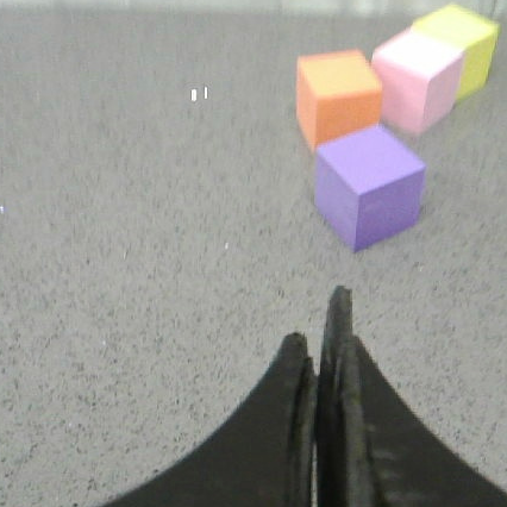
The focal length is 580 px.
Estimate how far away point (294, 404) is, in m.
0.09
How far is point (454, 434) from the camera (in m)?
0.34
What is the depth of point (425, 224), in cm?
46.8
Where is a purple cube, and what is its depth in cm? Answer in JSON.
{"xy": [370, 176], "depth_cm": 41.2}
